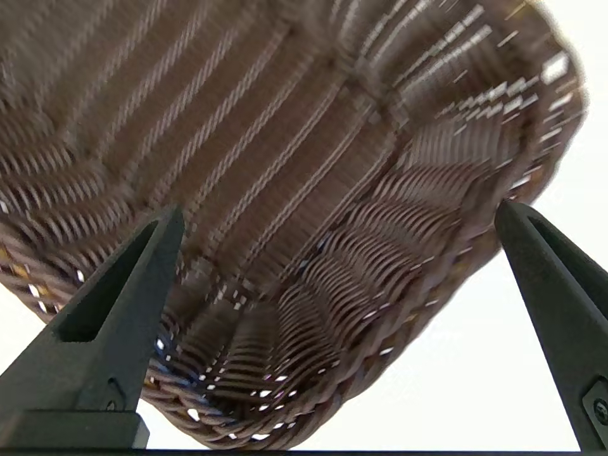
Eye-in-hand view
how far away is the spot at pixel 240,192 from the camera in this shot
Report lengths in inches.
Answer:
9.2
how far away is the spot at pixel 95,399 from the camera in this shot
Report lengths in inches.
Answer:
2.8
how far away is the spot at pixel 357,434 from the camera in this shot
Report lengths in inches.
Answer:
9.9
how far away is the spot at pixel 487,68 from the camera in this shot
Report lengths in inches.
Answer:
6.6
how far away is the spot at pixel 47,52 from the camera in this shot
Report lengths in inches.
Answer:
8.9
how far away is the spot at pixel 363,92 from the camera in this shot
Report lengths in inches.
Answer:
8.9
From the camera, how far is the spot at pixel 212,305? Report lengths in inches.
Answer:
8.2
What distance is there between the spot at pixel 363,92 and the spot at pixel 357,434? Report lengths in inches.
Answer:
8.1
